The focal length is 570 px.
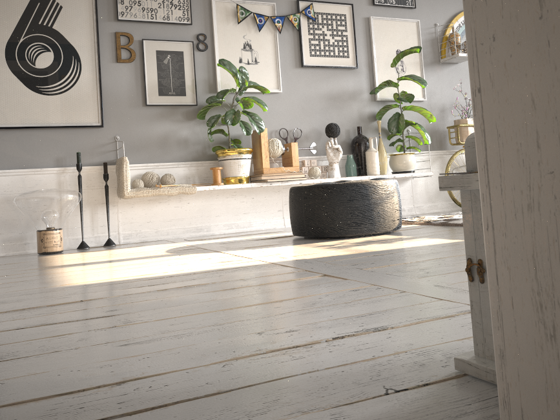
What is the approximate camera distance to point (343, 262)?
2.40 meters

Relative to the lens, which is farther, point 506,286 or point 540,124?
point 506,286

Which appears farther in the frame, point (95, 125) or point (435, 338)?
point (95, 125)

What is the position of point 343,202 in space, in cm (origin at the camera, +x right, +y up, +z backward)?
(38, 5, -343)

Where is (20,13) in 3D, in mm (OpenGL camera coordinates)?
(-1871, 1412, -4013)

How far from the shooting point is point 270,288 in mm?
1925

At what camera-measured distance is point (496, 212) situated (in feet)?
1.83

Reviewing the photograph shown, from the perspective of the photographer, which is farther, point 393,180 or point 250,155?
point 250,155

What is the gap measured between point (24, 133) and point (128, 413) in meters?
3.66

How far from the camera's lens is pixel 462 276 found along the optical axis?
1868 millimetres

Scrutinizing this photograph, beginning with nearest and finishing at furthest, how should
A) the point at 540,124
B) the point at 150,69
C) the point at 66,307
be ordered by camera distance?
the point at 540,124, the point at 66,307, the point at 150,69

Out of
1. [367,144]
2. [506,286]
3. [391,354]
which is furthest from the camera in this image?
[367,144]

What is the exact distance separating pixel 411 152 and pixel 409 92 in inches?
27.8

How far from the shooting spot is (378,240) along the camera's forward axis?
10.5ft

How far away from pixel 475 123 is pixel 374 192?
292 cm

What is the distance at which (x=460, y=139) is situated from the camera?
17.9 feet

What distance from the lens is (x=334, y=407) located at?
86 centimetres

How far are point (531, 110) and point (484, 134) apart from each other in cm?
6

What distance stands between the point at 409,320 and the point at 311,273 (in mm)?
868

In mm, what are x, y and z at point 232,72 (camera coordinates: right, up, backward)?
(-360, 1050, -4284)

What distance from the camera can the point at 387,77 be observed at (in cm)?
534

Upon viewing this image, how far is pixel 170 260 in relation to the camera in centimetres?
295

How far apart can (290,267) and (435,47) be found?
4.04 m
